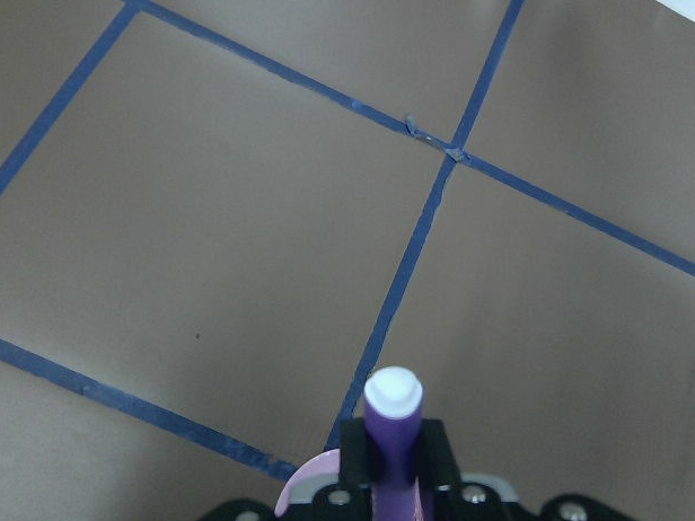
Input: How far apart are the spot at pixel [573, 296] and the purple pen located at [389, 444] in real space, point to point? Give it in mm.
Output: 258 mm
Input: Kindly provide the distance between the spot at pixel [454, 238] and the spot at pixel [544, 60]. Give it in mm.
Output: 178 mm
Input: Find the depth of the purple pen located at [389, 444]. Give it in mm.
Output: 150 mm
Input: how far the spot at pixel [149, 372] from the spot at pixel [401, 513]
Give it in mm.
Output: 185 mm
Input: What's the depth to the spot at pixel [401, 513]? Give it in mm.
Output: 165 mm
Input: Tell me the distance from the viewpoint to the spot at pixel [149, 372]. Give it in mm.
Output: 296 mm
